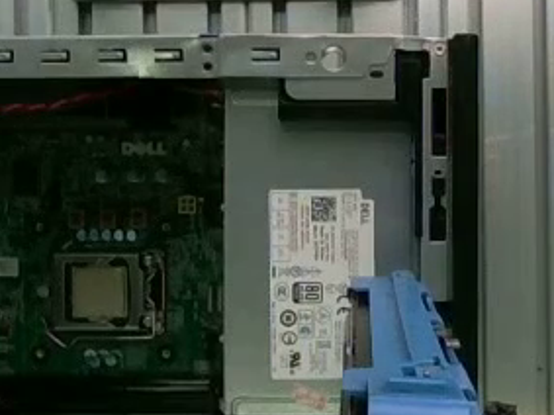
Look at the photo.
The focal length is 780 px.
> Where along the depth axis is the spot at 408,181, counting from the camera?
That's 31.0 centimetres.
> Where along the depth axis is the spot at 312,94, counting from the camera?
That's 30.1 centimetres.
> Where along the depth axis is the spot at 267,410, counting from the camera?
That's 32.4 centimetres.
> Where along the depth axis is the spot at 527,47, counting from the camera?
That's 45.2 centimetres.
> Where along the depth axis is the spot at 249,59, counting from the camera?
That's 30.0 centimetres.
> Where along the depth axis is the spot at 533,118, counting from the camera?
That's 45.5 centimetres.
